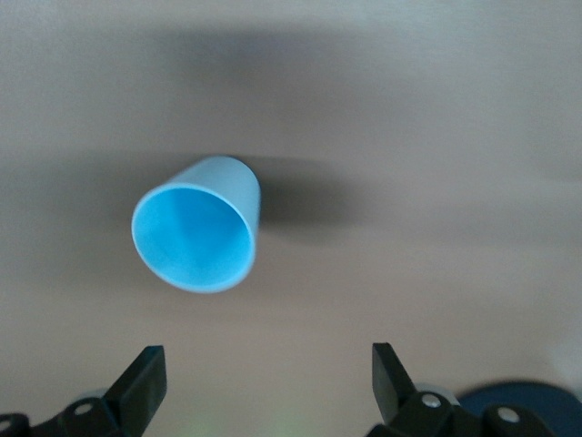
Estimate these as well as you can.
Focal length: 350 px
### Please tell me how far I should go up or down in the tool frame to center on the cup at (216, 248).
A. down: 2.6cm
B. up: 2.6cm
B

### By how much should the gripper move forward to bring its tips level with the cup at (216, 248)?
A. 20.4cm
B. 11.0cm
B

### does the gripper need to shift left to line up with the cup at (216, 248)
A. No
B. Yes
B

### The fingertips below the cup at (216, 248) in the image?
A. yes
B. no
A

